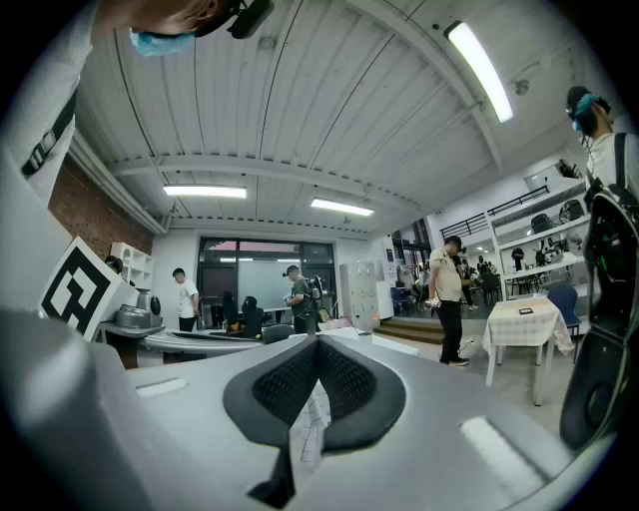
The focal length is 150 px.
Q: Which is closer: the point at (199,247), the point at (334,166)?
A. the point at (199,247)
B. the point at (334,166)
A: B. the point at (334,166)
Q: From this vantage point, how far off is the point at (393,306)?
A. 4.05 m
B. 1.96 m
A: A. 4.05 m
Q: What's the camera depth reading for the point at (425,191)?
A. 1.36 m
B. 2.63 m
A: B. 2.63 m
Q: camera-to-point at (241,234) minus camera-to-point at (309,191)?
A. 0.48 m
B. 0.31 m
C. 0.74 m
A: C. 0.74 m
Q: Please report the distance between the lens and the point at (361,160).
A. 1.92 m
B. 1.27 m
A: A. 1.92 m
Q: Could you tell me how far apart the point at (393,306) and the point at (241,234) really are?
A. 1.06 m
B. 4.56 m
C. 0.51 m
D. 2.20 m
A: B. 4.56 m
